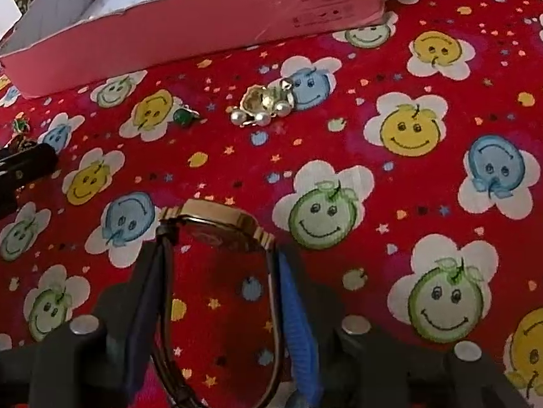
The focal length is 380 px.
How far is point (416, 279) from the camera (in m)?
0.110
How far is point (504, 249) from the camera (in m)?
0.102
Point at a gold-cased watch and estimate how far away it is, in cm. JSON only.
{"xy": [217, 226], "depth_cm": 11.3}
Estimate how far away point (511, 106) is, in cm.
13.2
